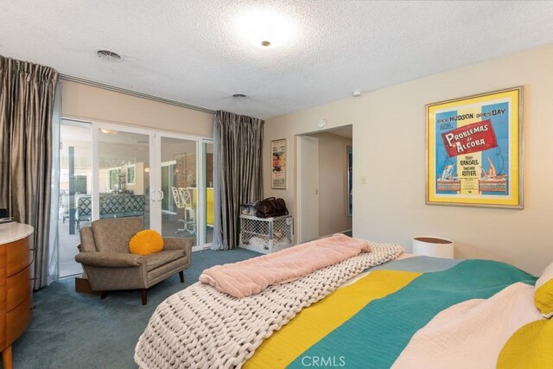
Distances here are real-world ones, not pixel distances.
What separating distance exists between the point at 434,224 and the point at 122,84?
4325 millimetres

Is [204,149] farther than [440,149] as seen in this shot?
Yes

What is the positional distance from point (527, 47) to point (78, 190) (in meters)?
5.28

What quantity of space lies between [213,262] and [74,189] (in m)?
2.07

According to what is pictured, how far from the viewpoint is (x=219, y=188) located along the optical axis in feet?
14.5

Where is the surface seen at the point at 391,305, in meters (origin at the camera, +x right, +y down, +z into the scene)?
(0.48, 0.50, 1.03)

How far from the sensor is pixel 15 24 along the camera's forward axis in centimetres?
205

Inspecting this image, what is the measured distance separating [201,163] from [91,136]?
162 centimetres

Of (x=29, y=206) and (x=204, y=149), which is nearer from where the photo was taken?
(x=29, y=206)

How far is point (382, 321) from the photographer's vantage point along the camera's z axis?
93 centimetres

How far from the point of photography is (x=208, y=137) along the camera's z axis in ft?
14.6

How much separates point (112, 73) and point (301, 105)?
2.66 m

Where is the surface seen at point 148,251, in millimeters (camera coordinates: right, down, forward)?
(-1407, 739, 2732)

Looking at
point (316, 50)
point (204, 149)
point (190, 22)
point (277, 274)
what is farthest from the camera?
point (204, 149)

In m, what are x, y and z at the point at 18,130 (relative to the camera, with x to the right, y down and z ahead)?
(-2.72, -0.57, 2.62)

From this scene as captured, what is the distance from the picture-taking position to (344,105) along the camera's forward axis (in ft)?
12.6

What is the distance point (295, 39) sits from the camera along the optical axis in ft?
7.36

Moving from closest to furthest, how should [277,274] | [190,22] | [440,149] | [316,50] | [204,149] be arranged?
[277,274]
[190,22]
[316,50]
[440,149]
[204,149]

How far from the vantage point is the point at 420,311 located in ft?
3.20

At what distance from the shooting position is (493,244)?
103 inches

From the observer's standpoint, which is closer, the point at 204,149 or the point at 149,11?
the point at 149,11

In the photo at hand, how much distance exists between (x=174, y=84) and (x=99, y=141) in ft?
4.19

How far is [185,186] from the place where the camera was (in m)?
4.26
